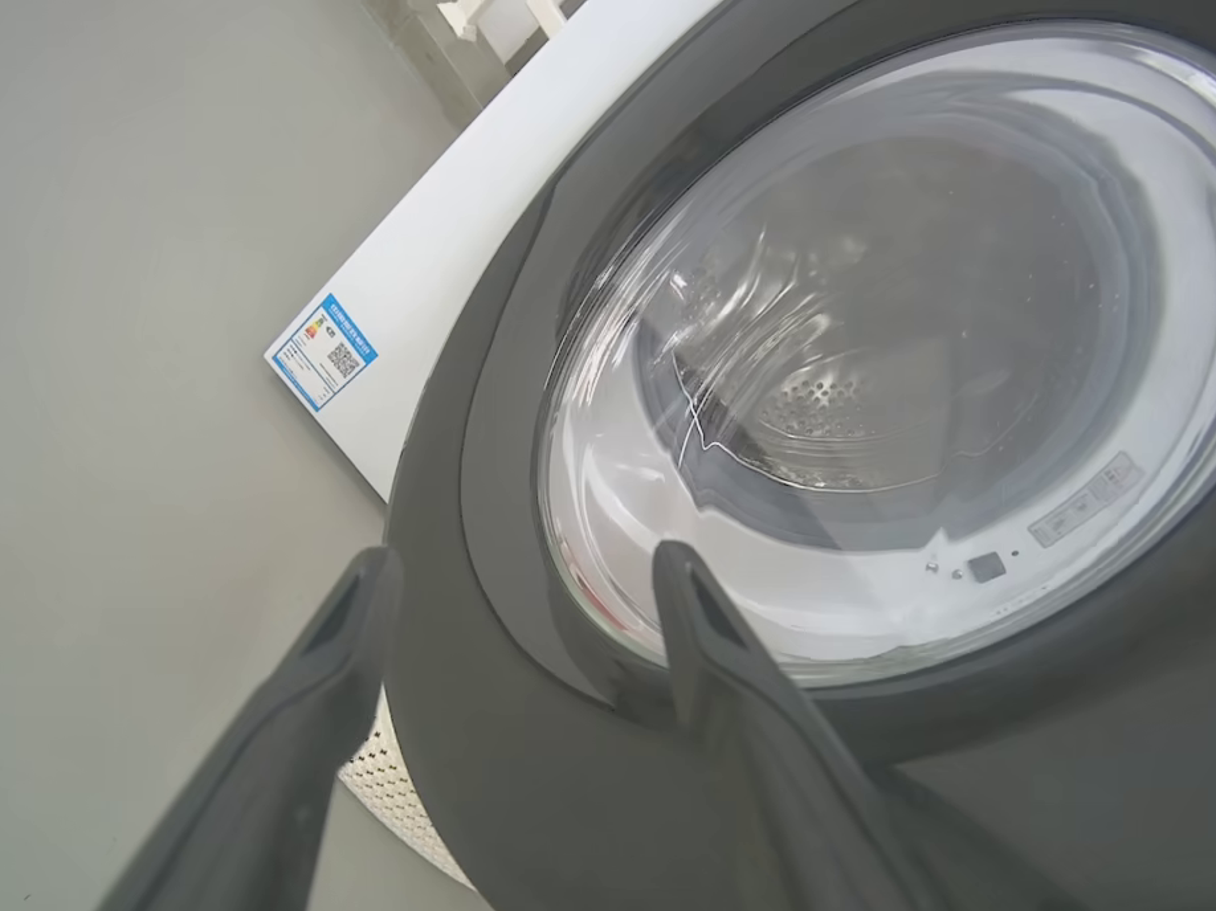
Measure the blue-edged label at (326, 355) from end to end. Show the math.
True size ≈ 7.6 cm
Edges: (300, 326), (350, 381)
Size in pixels = sqrt((350 - 300)^2 + (381 - 326)^2) = 74 px
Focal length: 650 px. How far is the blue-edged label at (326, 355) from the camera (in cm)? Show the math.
Depth = focal length * true size / size in pixels = 650 * 7.6 / 74 = 66.8 cm
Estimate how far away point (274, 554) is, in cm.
56.0
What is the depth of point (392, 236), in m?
0.57
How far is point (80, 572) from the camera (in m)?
0.44
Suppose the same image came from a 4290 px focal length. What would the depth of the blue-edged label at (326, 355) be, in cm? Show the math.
Depth = focal length * true size / size in pixels = 4290 * 7.6 / 74 = 440.6 cm
